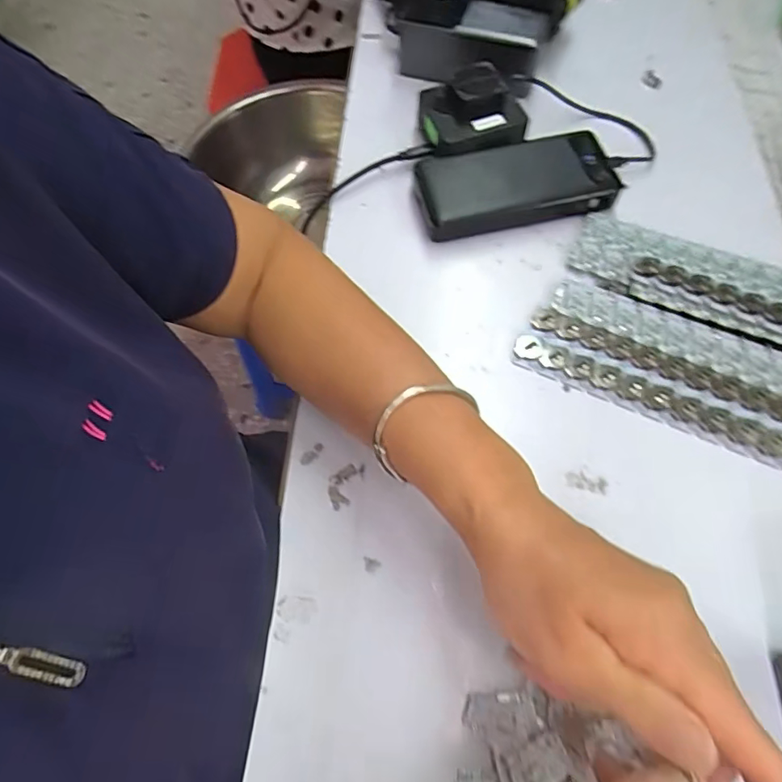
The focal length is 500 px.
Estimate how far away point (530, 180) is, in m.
0.393
